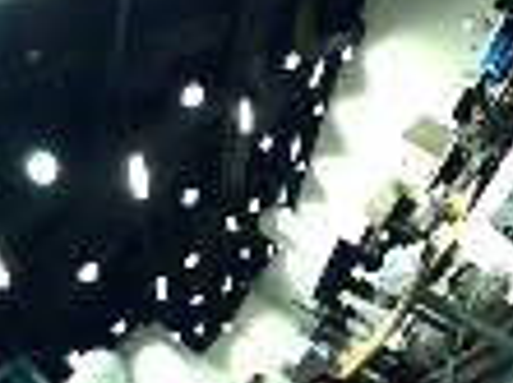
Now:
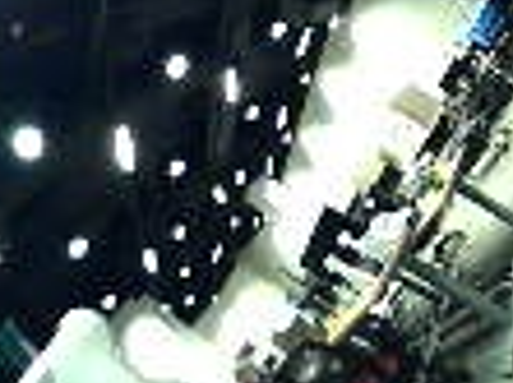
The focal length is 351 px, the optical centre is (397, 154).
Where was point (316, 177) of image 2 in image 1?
[329, 208]
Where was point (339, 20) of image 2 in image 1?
[352, 52]
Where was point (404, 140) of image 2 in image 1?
[417, 171]
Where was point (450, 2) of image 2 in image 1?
[461, 33]
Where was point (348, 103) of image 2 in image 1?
[362, 134]
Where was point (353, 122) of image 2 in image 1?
[366, 152]
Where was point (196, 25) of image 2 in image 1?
[210, 55]
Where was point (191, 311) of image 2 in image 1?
[202, 339]
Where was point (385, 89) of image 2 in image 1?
[399, 120]
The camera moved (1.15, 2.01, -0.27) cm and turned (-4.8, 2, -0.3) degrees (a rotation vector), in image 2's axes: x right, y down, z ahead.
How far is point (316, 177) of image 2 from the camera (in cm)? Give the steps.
Match in image 1: (329, 208)
Lens distortion: small
Corrected for the turn = (329, 208) rotated by (4.8, -2, 0.3) degrees = (317, 178)
Parallax in x = 317 - 316 = 1 px, too small to triangulate
Depth: about 781.8 cm
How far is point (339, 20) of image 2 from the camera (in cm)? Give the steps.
Match in image 1: (352, 52)
Lens distortion: too large to triangulate
Depth: about 667.4 cm
